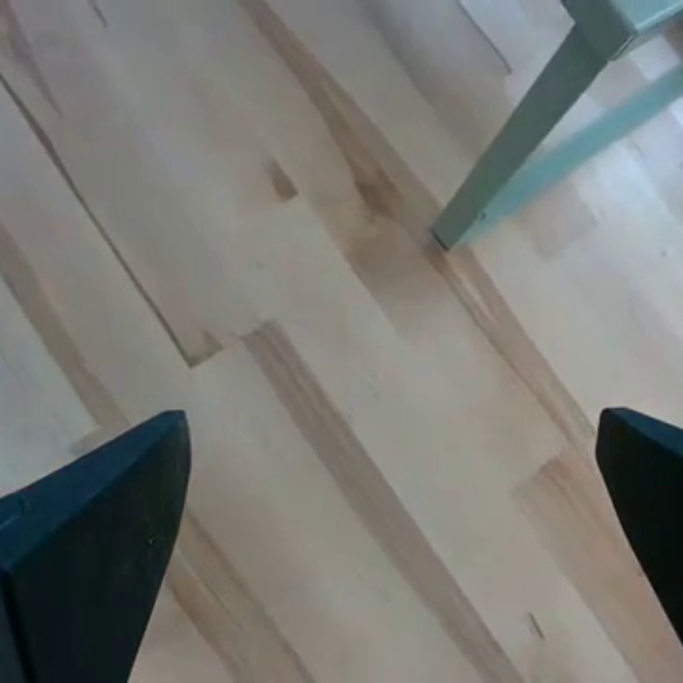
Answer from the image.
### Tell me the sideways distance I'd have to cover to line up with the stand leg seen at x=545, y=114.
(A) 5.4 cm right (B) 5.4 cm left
A

